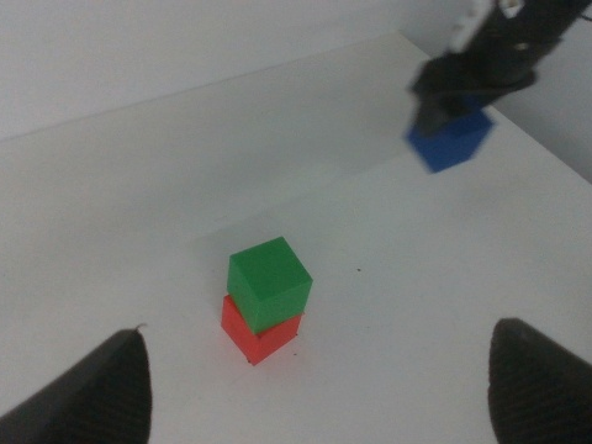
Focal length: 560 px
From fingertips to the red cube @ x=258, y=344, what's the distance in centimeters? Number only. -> 36.5
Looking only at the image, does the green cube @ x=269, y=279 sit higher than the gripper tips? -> yes
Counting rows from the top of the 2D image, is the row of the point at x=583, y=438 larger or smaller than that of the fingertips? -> larger
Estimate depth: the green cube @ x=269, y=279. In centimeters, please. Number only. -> 43.7
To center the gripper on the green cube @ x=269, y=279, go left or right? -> left
